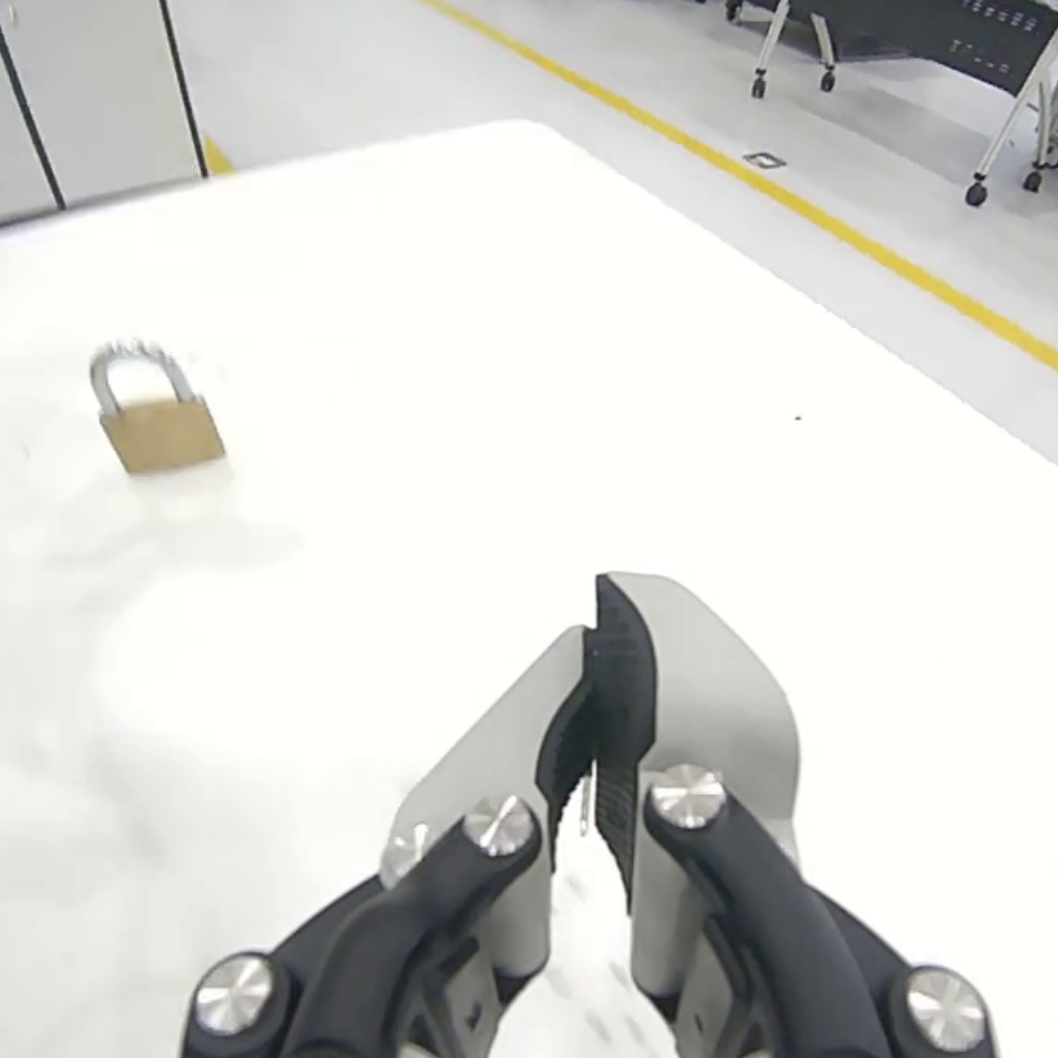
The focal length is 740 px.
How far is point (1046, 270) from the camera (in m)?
2.125
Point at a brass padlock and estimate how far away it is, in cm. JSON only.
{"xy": [155, 437], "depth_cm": 32.8}
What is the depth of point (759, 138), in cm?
255.0
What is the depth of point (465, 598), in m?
0.305
